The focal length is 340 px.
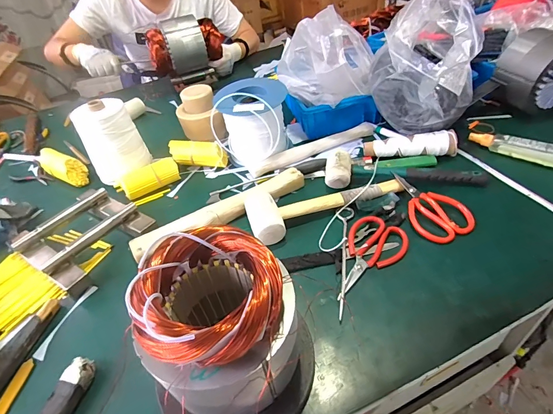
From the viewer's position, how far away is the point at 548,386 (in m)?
0.994

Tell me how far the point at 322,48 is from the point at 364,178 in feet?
0.862

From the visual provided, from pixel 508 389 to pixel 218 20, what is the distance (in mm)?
1519

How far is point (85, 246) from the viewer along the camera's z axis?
561 mm

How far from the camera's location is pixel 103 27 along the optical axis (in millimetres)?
1120

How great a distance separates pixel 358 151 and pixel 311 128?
119 mm

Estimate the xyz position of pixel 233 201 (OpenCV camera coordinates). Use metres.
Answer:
(-0.078, -0.011, 0.611)

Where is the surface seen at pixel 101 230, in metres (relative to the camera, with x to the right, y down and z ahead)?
(-0.298, 0.040, 0.573)

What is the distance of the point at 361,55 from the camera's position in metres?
0.752

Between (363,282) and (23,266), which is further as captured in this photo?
(23,266)

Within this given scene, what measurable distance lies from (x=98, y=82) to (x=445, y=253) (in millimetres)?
2242

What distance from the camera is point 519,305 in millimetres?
451

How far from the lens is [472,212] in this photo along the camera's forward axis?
558 millimetres

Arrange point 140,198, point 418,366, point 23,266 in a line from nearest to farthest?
1. point 418,366
2. point 23,266
3. point 140,198

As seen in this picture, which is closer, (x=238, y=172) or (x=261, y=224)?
(x=261, y=224)

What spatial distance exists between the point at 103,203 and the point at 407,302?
572 millimetres

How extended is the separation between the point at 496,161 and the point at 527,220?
0.520 ft

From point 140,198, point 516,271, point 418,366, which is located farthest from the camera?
point 140,198

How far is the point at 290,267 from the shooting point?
51.8cm

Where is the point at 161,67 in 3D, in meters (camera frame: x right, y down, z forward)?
(-0.343, -0.417, 1.006)

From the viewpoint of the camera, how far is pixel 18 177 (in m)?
0.801

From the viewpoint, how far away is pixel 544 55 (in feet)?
2.159

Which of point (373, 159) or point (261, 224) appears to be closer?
point (261, 224)
